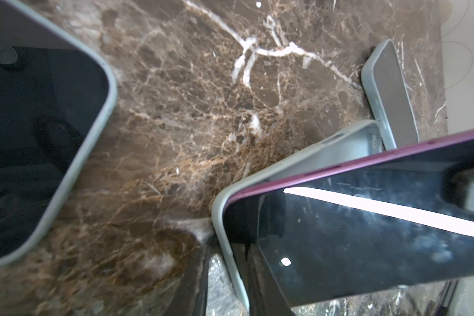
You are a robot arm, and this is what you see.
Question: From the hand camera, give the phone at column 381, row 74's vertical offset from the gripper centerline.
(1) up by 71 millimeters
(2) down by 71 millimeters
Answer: 1

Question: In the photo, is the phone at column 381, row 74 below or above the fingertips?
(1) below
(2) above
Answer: 2

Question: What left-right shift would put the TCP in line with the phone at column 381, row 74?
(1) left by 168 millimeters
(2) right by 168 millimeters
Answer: 2

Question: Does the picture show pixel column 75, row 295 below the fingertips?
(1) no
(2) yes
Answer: 2

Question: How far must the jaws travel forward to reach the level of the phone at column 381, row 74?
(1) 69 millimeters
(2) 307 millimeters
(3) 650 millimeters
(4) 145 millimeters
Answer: 4

